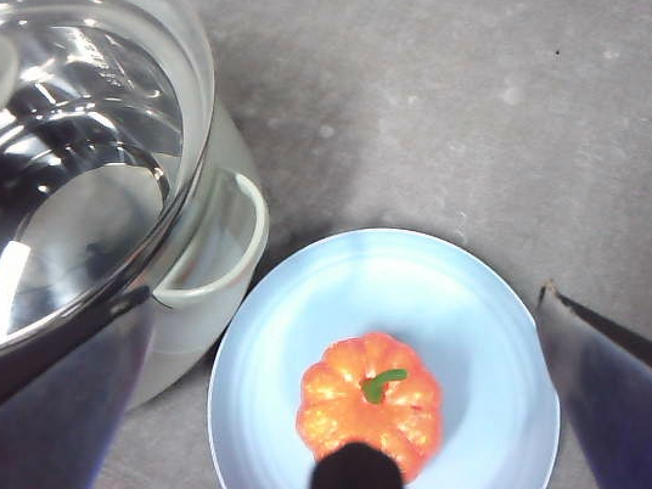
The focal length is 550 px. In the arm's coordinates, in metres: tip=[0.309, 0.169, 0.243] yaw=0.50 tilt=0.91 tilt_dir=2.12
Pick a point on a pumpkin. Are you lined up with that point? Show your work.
Pumpkin: pixel (369, 406)
Going straight down, the gripper lands at: (365, 416)
Offset right in the image: about 0.002 m
Offset up in the image: about 0.004 m
Image right, in the arm's axes = (cos(yaw), sin(yaw)) = (cos(0.50), sin(0.50)) = (0.878, 0.479)
Image up, in the arm's axes = (-sin(yaw), cos(yaw)) = (-0.479, 0.878)
Move = offset right * image right + offset up * image up = 0.002 * (0.878, 0.479) + 0.004 * (-0.479, 0.878) = (0.000, 0.004) m
Target = tip + move = (0.309, 0.169) + (0.000, 0.004) = (0.309, 0.173) m
Distance to move = sqrt(0.000^2 + 0.004^2) = 0.004 m
Lined up (within 0.02 m)? 0.004 < 0.02, so yes
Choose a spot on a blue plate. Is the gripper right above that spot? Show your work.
Blue plate: pixel (484, 331)
Going straight down, the gripper lands at: (365, 416)
Offset right in the image: about 0.074 m
Offset up in the image: about 0.056 m
Image right, in the arm's axes = (cos(yaw), sin(yaw)) = (cos(0.50), sin(0.50)) = (0.878, 0.479)
Image up, in the arm's axes = (-sin(yaw), cos(yaw)) = (-0.479, 0.878)
Move = offset right * image right + offset up * image up = 0.074 * (0.878, 0.479) + 0.056 * (-0.479, 0.878) = (0.038, 0.085) m
Target = tip + move = (0.309, 0.169) + (0.038, 0.085) = (0.347, 0.254) m
Distance to move = sqrt(0.038^2 + 0.085^2) = 0.093 m
Lined up (within 0.02 m)? 0.093 >= 0.02, so no
